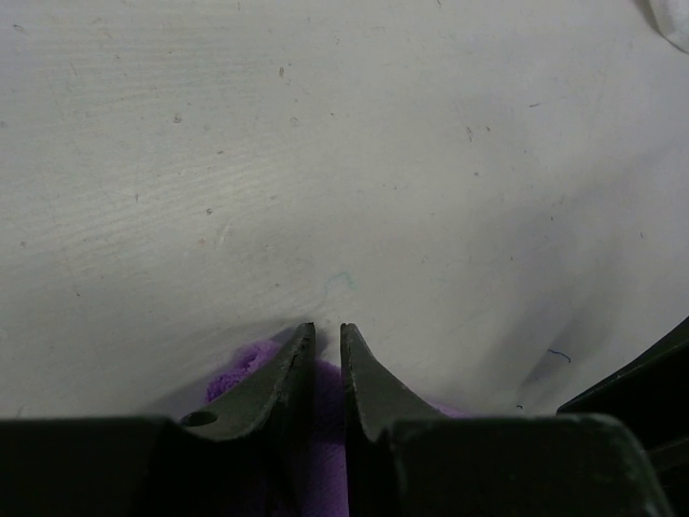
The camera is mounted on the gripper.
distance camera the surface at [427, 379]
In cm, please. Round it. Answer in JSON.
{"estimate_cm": 18}

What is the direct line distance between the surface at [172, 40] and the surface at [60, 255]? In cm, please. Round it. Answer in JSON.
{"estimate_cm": 8}

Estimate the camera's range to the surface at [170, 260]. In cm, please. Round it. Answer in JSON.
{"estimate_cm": 13}

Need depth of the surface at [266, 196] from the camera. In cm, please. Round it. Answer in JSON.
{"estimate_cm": 15}

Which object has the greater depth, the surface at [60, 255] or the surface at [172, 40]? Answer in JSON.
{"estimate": "surface at [172, 40]"}

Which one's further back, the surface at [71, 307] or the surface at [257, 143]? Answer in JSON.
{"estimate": "surface at [257, 143]"}

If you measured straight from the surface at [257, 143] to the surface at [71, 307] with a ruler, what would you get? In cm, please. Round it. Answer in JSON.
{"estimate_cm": 8}

